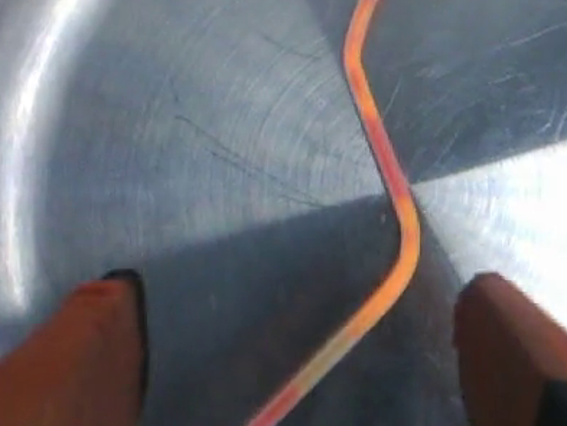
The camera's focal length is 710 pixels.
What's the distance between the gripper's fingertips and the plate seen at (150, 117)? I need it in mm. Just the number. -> 102
